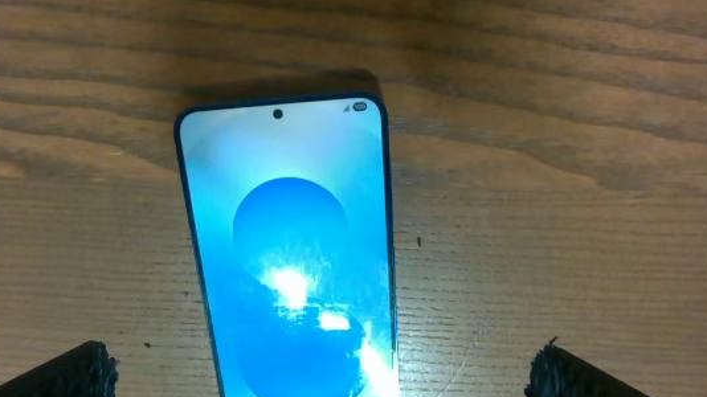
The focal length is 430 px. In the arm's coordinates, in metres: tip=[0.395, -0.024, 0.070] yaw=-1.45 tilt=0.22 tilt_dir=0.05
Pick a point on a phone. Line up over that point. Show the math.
Phone: pixel (289, 275)
Where the gripper would land: (319, 260)
Offset right in the picture ≈ -0.012 m
Offset up in the picture ≈ -0.007 m
Picture right, in the arm's axes = (cos(yaw), sin(yaw)) = (cos(-1.45), sin(-1.45)) = (0.121, -0.993)
Picture up, in the arm's axes = (-sin(yaw), cos(yaw)) = (0.993, 0.121)
Move = offset right × picture right + offset up × picture up = -0.012 × (0.121, -0.993) + (-0.007) × (0.993, 0.121) = (-0.008, 0.011) m
New position = tip + move = (0.395, -0.024) + (-0.008, 0.011) = (0.387, -0.013) m
Length of the move = √((-0.008)² + 0.011²) = 0.014 m
Lined up to begin with (within 0.02 m)? 0.014 < 0.02, so yes
